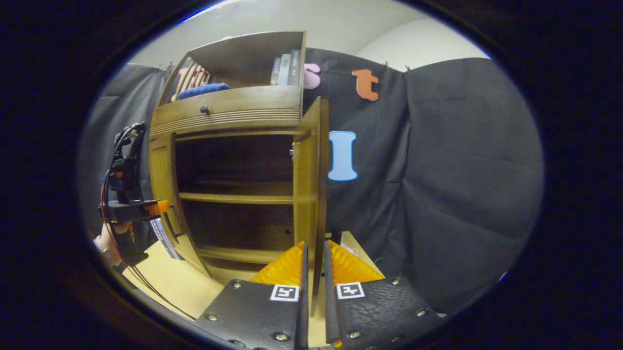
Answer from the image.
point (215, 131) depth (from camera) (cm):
35.1
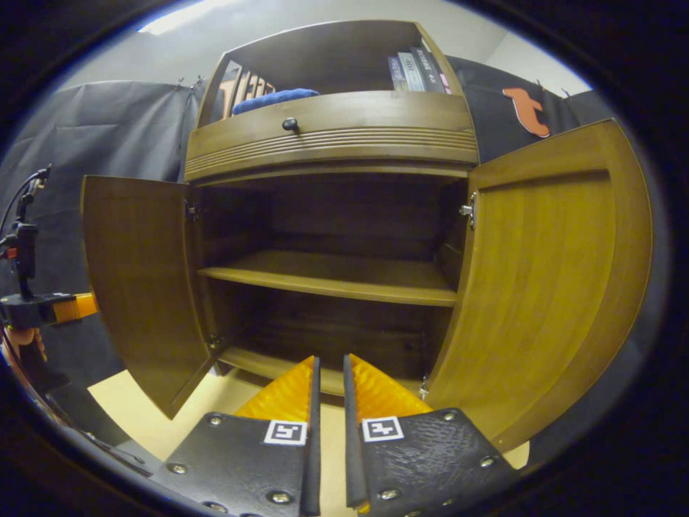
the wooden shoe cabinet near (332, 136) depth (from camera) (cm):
29.6
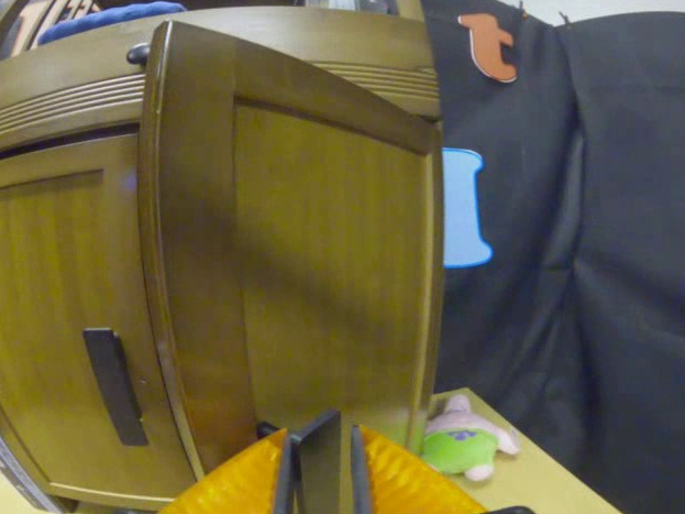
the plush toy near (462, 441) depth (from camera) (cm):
48.3
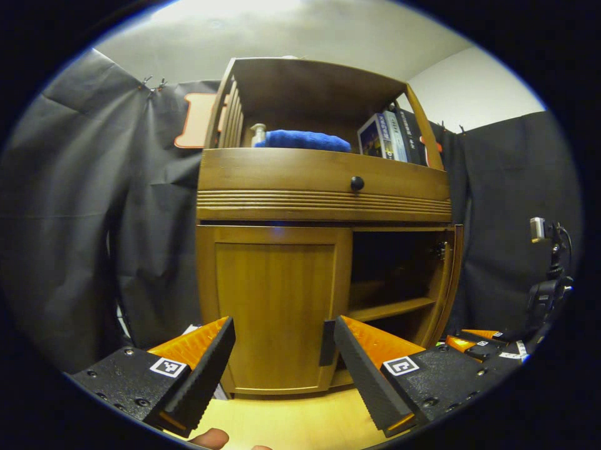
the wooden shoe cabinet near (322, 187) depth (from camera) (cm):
32.6
